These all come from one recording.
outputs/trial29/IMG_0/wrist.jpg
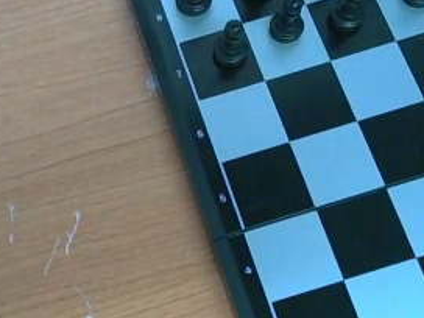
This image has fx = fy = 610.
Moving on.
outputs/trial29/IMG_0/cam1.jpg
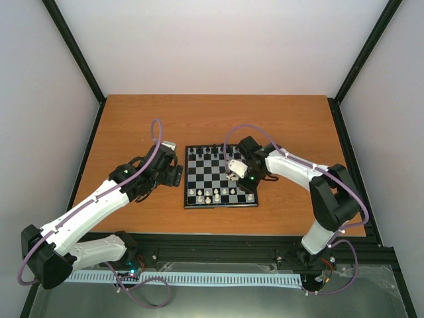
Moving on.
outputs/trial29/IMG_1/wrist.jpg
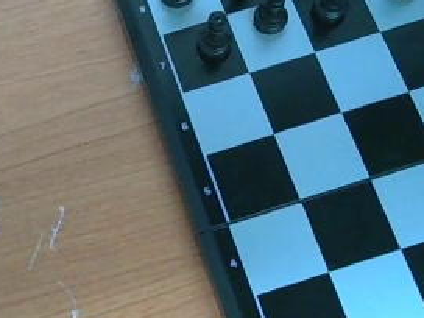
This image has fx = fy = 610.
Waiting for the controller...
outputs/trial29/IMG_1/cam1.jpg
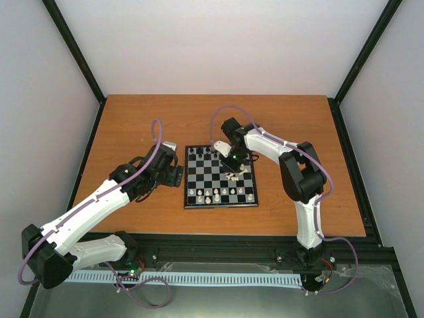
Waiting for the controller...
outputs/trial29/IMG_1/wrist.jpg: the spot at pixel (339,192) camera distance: 11 inches.
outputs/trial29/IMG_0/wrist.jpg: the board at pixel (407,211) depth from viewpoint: 11 inches.
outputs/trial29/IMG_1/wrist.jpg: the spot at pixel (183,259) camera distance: 11 inches.
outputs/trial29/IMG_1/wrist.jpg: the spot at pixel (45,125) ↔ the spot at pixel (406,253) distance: 7 inches.
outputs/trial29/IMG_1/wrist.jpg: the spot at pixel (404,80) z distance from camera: 11 inches.
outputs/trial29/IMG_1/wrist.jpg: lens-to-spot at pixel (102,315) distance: 10 inches.
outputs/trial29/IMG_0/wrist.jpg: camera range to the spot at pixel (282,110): 11 inches.
